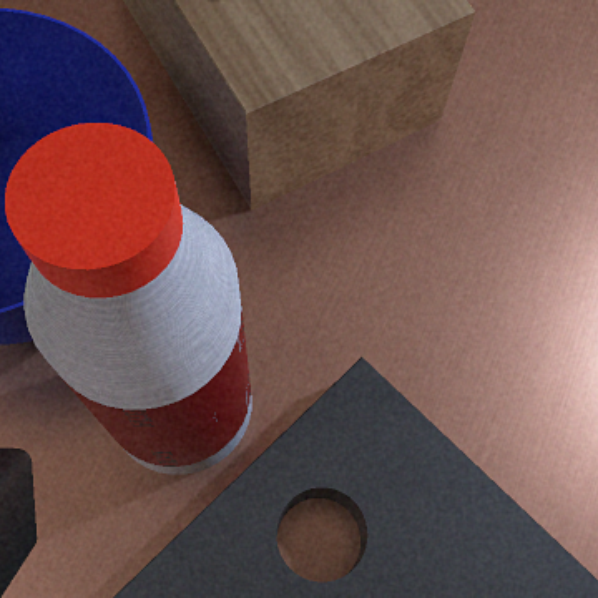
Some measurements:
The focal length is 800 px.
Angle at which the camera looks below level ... 68°
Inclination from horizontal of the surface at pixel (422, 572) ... 0°
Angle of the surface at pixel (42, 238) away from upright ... 90°
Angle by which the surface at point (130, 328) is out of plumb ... 21°
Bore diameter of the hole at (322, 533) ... 28 millimetres
